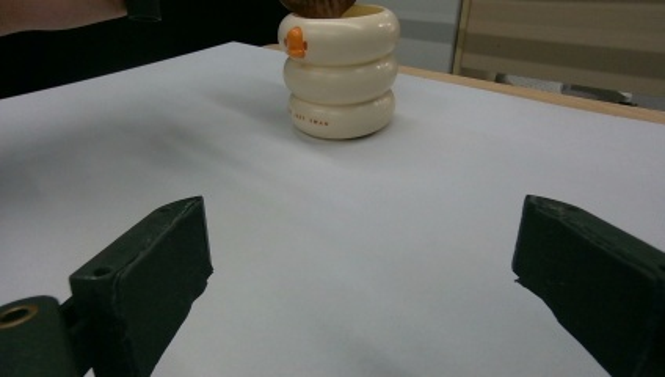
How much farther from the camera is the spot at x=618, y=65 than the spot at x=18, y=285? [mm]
918

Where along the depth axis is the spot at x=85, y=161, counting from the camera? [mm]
298

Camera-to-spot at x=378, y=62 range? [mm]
278

